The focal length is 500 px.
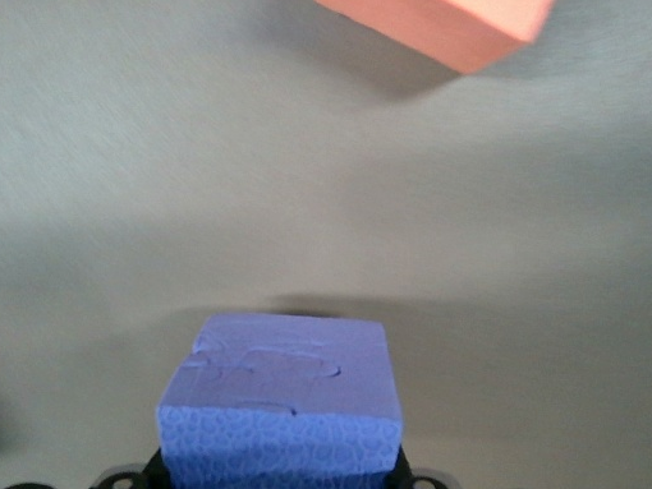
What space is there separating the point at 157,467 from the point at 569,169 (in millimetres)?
175

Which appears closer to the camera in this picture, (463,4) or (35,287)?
(463,4)

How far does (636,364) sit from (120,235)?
220 mm

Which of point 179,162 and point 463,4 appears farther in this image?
point 179,162

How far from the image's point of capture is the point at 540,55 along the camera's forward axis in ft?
0.606

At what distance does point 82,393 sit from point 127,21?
156 millimetres

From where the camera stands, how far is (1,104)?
0.193 meters

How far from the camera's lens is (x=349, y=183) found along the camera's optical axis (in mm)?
195

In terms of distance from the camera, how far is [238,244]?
200 millimetres

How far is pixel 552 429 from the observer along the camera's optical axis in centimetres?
21.1

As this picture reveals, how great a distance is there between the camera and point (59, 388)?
214 millimetres

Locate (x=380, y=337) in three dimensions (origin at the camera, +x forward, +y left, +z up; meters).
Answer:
(0.161, -0.018, -0.031)

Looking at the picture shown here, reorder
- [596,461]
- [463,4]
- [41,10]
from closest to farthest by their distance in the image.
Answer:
1. [463,4]
2. [41,10]
3. [596,461]

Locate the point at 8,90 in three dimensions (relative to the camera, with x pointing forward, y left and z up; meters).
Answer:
(0.192, 0.123, 0.060)

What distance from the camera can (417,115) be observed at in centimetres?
19.0

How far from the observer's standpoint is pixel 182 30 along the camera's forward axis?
0.186 metres

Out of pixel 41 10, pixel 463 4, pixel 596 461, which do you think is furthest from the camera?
pixel 596 461

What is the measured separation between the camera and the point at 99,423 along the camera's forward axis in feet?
0.711

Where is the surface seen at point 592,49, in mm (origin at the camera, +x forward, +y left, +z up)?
(184, -97, 71)

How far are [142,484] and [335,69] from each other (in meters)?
0.150

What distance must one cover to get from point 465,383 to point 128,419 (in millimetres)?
149

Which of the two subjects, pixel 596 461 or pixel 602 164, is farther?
pixel 596 461
